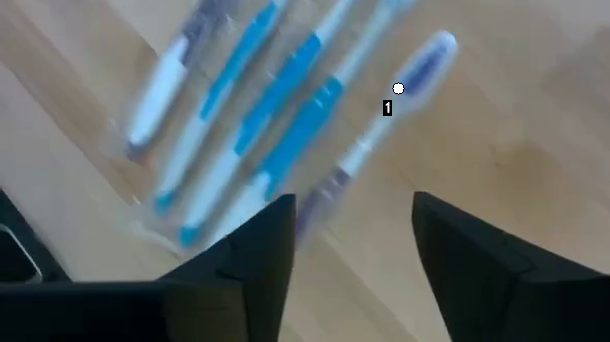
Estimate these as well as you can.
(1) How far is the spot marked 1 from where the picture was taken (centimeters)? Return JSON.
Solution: {"estimate_cm": 14.5}
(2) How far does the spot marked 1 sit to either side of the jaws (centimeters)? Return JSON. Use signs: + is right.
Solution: {"right_cm": 1.9}
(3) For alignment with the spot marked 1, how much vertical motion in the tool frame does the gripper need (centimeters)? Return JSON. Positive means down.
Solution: {"down_cm": -3.1}
